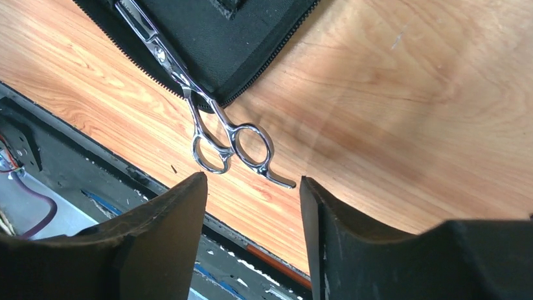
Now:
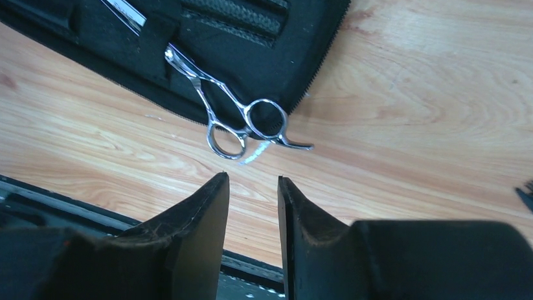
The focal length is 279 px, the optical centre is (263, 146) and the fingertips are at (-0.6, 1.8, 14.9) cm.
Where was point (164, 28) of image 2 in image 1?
out of view
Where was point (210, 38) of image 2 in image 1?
out of view
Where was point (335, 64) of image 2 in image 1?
[330, 3]
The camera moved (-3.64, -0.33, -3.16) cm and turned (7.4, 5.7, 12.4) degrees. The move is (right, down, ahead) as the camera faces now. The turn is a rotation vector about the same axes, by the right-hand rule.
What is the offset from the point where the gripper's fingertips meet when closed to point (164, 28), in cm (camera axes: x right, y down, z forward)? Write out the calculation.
Same point in image 1: out of view, so can't triangulate
Depth by eye ≈ 15.5 cm
Right of the camera = (x - centre x) * depth / focal length = (164 - 263) * 15.5 / 279 = -5.5 cm
Down from the camera = (y - centre y) * depth / focal length = (28 - 146) * 15.5 / 279 = -6.6 cm
From the fingertips = (right, down, depth) - fingertips = (-5.5, -6.6, 15.5) - (-0.6, 1.8, 14.9) = (-4.9, -8.4, 0.6) cm
Between the fingers? no
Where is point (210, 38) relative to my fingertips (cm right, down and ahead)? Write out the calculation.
Same point in image 1: out of view, so can't triangulate
Depth by eye ≈ 15.2 cm
Right of the camera = (x - centre x) * depth / focal length = (210 - 263) * 15.2 / 279 = -2.9 cm
Down from the camera = (y - centre y) * depth / focal length = (38 - 146) * 15.2 / 279 = -5.9 cm
From the fingertips = (right, down, depth) - fingertips = (-2.9, -5.9, 15.2) - (-0.6, 1.8, 14.9) = (-2.3, -7.7, 0.3) cm
Between the fingers? no
